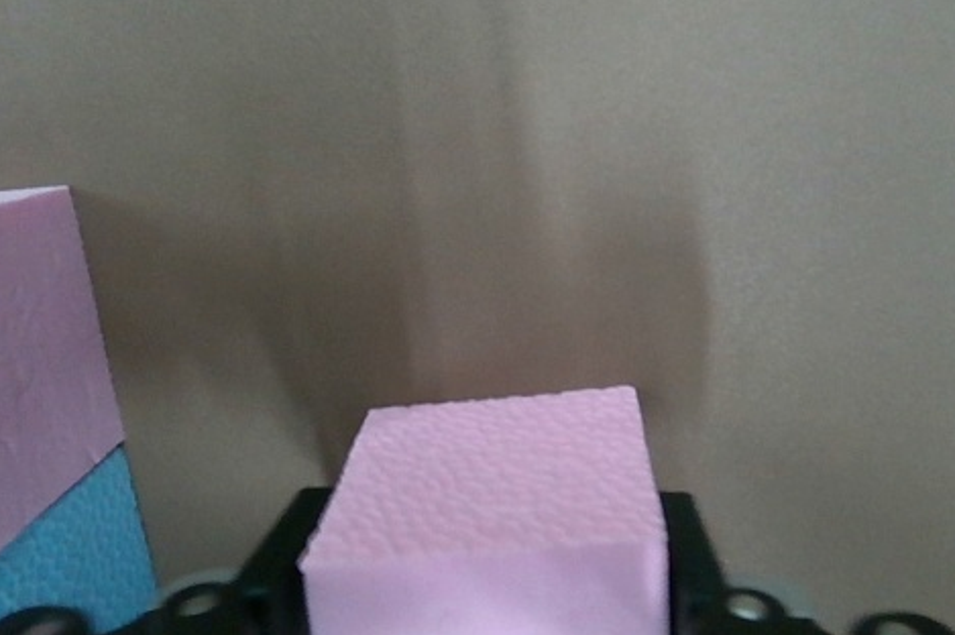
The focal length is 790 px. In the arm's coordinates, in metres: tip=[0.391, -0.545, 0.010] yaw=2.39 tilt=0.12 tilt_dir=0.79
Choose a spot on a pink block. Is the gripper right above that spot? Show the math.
Pink block: at (1, 401)
Spot straight below the gripper: (494, 555)
Offset right in the image ≈ -0.088 m
Offset up in the image ≈ 0.040 m
Image right, in the arm's axes = (cos(yaw), sin(yaw)) = (cos(2.39), sin(2.39)) = (-0.731, 0.683)
Image up, in the arm's axes = (-sin(yaw), cos(yaw)) = (-0.683, -0.731)
Move = offset right × image right + offset up × image up = -0.088 × (-0.731, 0.683) + 0.040 × (-0.683, -0.731) = (0.037, -0.089) m
Goal = tip + move = (0.391, -0.545) + (0.037, -0.089) = (0.428, -0.634) m
Distance to move = √(0.037² + (-0.089)²) = 0.096 m
Lined up (within 0.02 m)? 0.096 ≥ 0.02, so no
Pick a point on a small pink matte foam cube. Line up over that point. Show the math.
Small pink matte foam cube: at (485, 564)
Spot straight below the gripper: (494, 555)
Offset right in the image ≈ 0.002 m
Offset up in the image ≈ 0.023 m
Image right, in the arm's axes = (cos(yaw), sin(yaw)) = (cos(2.39), sin(2.39)) = (-0.731, 0.683)
Image up, in the arm's axes = (-sin(yaw), cos(yaw)) = (-0.683, -0.731)
Move = offset right × image right + offset up × image up = 0.002 × (-0.731, 0.683) + 0.023 × (-0.683, -0.731) = (-0.017, -0.015) m
Goal = tip + move = (0.391, -0.545) + (-0.017, -0.015) = (0.374, -0.560) m
Distance to move = √((-0.017)² + (-0.015)²) = 0.023 m
Lined up before the move (within 0.02 m)? 0.023 ≥ 0.02, so no
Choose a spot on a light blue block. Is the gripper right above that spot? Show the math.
Light blue block: at (82, 558)
Spot straight below the gripper: (494, 555)
Offset right in the image ≈ -0.086 m
Offset up in the image ≈ 0.001 m
Image right, in the arm's axes = (cos(yaw), sin(yaw)) = (cos(2.39), sin(2.39)) = (-0.731, 0.683)
Image up, in the arm's axes = (-sin(yaw), cos(yaw)) = (-0.683, -0.731)
Move = offset right × image right + offset up × image up = -0.086 × (-0.731, 0.683) + 0.001 × (-0.683, -0.731) = (0.062, -0.059) m
Goal = tip + move = (0.391, -0.545) + (0.062, -0.059) = (0.453, -0.604) m
Distance to move = √(0.062² + (-0.059)²) = 0.086 m
Lined up (within 0.02 m)? 0.086 ≥ 0.02, so no
